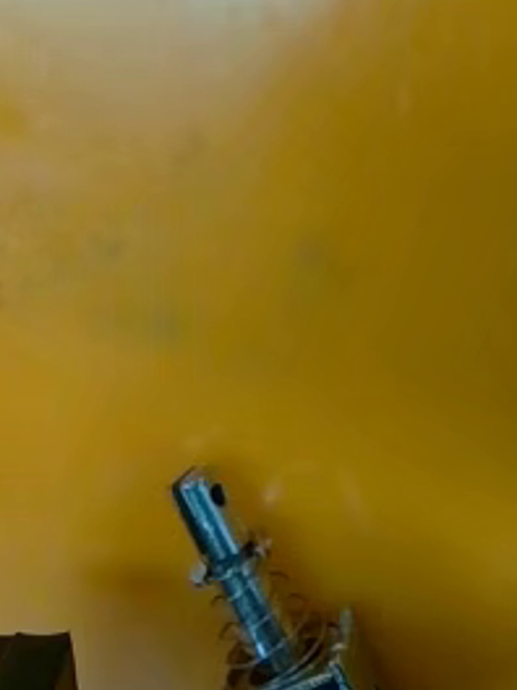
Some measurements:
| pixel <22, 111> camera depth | 4.4 inches |
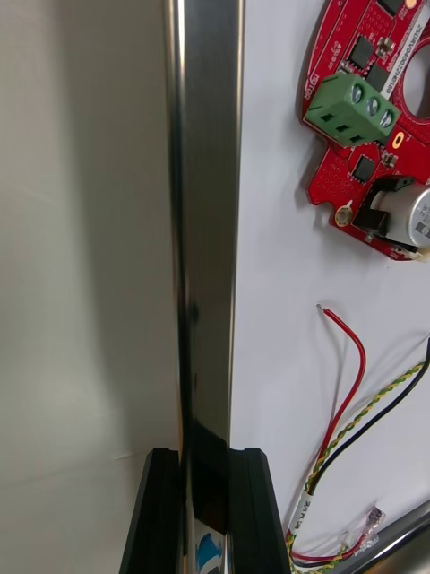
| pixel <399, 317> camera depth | 6.1 inches |
